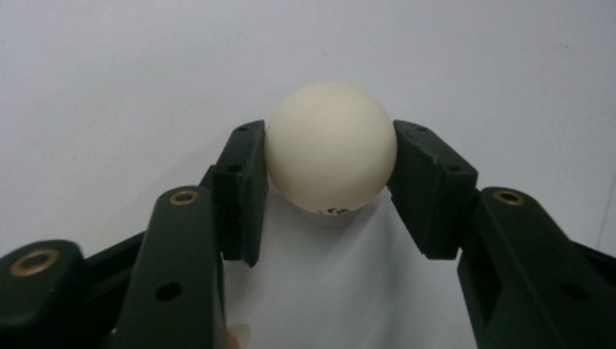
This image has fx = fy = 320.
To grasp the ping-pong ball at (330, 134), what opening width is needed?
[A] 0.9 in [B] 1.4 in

[B] 1.4 in

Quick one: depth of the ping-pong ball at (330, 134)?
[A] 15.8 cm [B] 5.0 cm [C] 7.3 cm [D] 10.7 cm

[C] 7.3 cm

